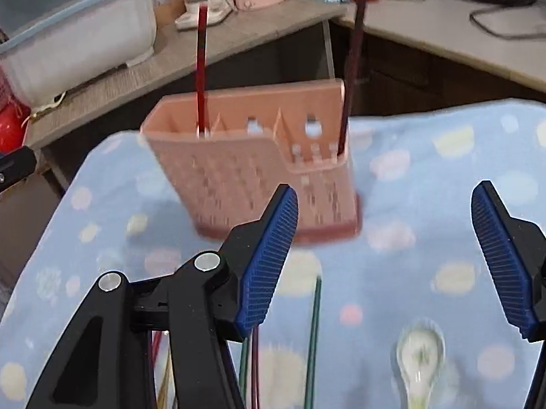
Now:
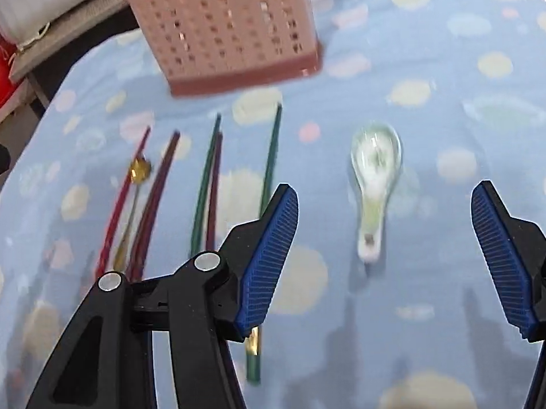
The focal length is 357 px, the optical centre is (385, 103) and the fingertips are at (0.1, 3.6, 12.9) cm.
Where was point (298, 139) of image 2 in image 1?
[339, 322]
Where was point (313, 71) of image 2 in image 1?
[353, 234]
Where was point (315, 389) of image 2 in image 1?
out of view
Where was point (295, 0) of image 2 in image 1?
[338, 176]
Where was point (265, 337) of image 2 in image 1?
out of view
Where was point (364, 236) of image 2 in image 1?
out of view
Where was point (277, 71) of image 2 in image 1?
[316, 234]
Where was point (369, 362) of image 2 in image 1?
out of view
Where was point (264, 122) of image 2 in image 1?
[303, 296]
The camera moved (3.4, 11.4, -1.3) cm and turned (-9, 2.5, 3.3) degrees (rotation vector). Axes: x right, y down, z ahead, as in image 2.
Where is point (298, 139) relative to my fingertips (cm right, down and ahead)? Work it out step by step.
Same point in image 1: (339, 322)
Lens distortion: too large to triangulate
Estimated depth ≈ 29.7 cm
Right of the camera ≈ -7.4 cm
Down from the camera ≈ 3.1 cm
Offset = (right, down, depth) - fingertips = (-7.4, 3.1, 29.7) - (0.1, 3.6, 12.9) = (-7.5, -0.5, 16.8) cm
Between the fingers? no
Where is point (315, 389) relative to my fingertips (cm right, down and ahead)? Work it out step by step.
Same point in image 1: out of view, so can't triangulate
Estimated depth ≈ 14.8 cm
Right of the camera ≈ -3.9 cm
Down from the camera ≈ 16.0 cm
Offset = (right, down, depth) - fingertips = (-3.9, 16.0, 14.8) - (0.1, 3.6, 12.9) = (-4.0, 12.4, 1.9) cm
Between the fingers? no
